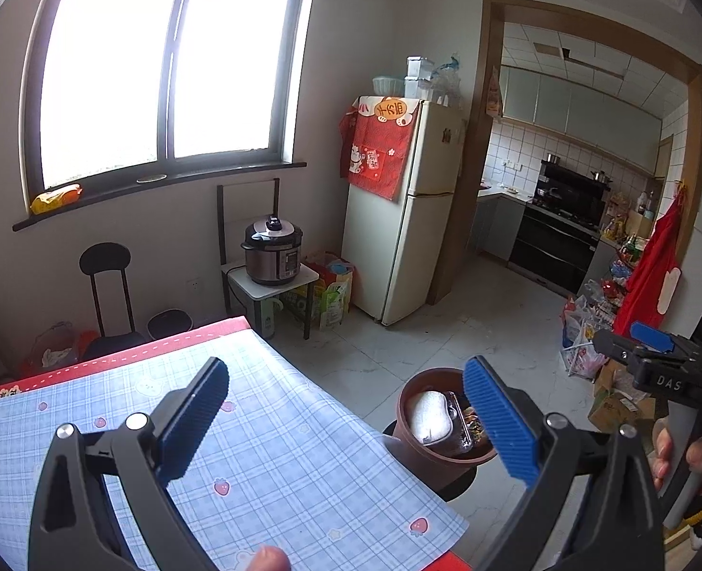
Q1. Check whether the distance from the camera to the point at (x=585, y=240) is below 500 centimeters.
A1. Yes

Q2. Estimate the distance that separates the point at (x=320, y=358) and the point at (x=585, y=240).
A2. Somewhere around 2793 millimeters.

